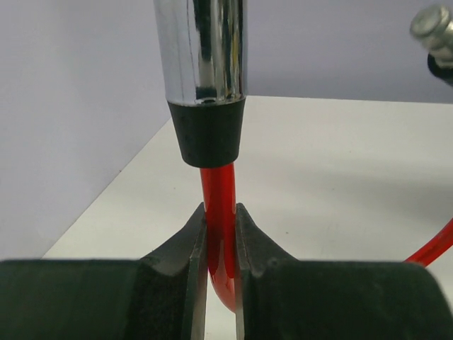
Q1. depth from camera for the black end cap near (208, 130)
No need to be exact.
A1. 8 cm

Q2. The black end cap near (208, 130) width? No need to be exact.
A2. 2 cm

